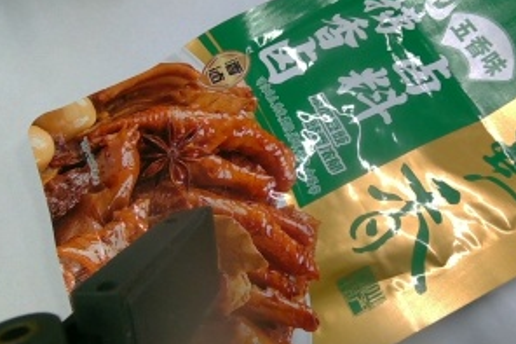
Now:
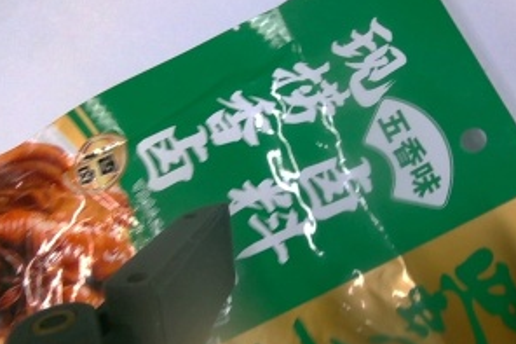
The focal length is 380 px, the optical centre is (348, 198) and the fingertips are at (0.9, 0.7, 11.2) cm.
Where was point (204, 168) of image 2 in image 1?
[315, 65]
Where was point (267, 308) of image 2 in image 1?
[378, 157]
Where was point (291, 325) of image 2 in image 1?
[399, 169]
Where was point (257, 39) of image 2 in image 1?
out of view
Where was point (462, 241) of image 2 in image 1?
out of view
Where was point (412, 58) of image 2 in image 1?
out of view
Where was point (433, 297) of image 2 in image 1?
[511, 147]
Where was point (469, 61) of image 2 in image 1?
out of view
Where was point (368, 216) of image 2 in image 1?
[451, 92]
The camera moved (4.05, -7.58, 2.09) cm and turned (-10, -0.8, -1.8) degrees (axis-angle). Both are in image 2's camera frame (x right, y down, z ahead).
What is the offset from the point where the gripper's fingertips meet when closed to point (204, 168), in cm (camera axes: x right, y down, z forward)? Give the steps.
Match in image 1: (315, 65)
Lens distortion: small
Corrected for the turn = (315, 65) rotated by (10, 0.8, 1.8) degrees = (323, -16)
Disparity in y = -16 - 168 = -184 px
Pixels from centre = -16 - 198 = -214 px
Depth = (focal length × move down - pixels from centre × move ahead) / disparity = (380 × (-7.58) - (-214) × 2.09) / (-184) = (-2880.4 - (-447.26)) / (-184) = -2433.14 / (-184) = 13.2 cm
Right of the camera = (x - centre x) × depth / focal length = (204 - 348) × 13.2 / 380 = -5.0 cm
Down from the camera = (y - centre y) × depth / focal length = (168 - 198) × 13.2 / 380 = -1.0 cm
Offset = (right, down, depth) - fingertips = (-5.0, -1.0, 13.2) - (0.9, 0.7, 11.2) = (-5.9, -1.7, 2.0) cm
Is that point where the fingertips would close? no
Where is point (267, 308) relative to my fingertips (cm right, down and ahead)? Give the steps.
Match in image 1: (378, 157)
Lens distortion: small
Corrected for the turn = (378, 157) rotated by (10, 0.8, 1.8) degrees = (387, 89)
Disparity in y = 89 - 308 = -219 px
Pixels from centre = 89 - 198 = -109 px
Depth = (focal length × move down - pixels from centre × move ahead) / disparity = (380 × (-7.58) - (-109) × 2.09) / (-219) = (-2880.4 - (-227.81)) / (-219) = -2652.59 / (-219) = 12.1 cm
Right of the camera = (x - centre x) × depth / focal length = (267 - 348) × 12.1 / 380 = -2.6 cm
Down from the camera = (y - centre y) × depth / focal length = (308 - 198) × 12.1 / 380 = 3.5 cm
Offset = (right, down, depth) - fingertips = (-2.6, 3.5, 12.1) - (0.9, 0.7, 11.2) = (-3.5, 2.8, 0.9) cm
Is that point where the fingertips would close? no
